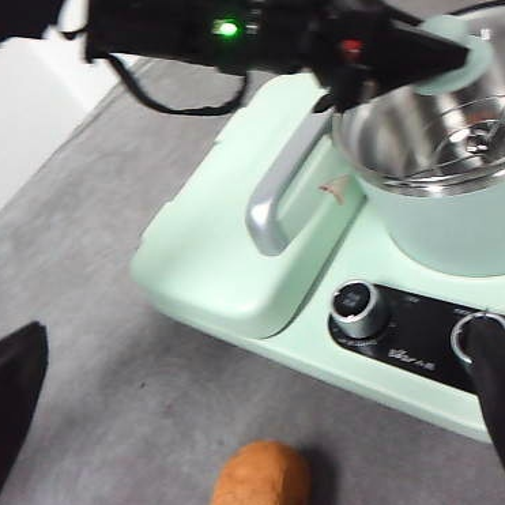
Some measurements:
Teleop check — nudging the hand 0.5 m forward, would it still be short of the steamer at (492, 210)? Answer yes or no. No
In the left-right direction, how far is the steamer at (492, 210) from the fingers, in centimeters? 13.0 cm right
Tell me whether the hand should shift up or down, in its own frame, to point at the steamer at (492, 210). Down
